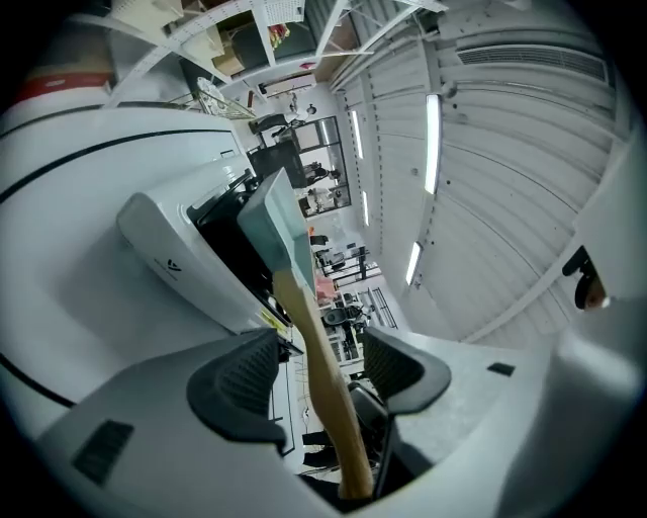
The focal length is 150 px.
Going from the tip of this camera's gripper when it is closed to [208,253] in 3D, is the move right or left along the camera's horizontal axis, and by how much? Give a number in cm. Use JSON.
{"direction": "left", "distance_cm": 11.3}

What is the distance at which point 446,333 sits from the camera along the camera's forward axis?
2.56 m

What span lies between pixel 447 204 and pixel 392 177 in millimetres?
1686

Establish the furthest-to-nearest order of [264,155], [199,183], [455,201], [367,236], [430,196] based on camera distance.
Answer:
1. [367,236]
2. [430,196]
3. [455,201]
4. [264,155]
5. [199,183]

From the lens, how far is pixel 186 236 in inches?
3.94

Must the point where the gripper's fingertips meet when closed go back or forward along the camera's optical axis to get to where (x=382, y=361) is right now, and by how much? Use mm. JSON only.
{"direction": "back", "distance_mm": 27}

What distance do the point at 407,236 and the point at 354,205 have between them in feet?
5.93

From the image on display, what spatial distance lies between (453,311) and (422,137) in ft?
10.16

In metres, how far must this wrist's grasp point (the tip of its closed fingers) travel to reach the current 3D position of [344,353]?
4.42

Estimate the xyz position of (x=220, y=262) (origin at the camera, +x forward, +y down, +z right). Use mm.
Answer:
(134, 6, -101)

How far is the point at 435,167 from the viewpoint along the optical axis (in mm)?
1437

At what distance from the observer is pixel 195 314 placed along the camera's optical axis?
15.8 cm

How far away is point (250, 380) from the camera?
0.254 feet

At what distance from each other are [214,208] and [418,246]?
290.6 centimetres

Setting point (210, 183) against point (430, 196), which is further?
point (430, 196)

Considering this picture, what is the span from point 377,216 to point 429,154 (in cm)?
294.5

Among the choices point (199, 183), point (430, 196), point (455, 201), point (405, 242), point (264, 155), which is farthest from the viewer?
point (405, 242)

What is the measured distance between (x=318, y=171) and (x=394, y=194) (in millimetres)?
1913

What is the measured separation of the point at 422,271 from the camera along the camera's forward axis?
3115mm

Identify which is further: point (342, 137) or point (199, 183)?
point (342, 137)

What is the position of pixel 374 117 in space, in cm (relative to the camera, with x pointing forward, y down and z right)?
(270.8, -322.6, 118.8)

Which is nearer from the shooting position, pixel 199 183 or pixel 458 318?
pixel 199 183

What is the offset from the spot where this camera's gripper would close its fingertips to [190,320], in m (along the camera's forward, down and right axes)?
(0.038, 0.026, -0.174)

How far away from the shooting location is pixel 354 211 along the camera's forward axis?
4441 mm

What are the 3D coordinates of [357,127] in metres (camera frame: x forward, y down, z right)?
(3.170, -3.300, 0.872)

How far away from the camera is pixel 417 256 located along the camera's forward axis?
257.7 centimetres

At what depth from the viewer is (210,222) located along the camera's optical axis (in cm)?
12.4
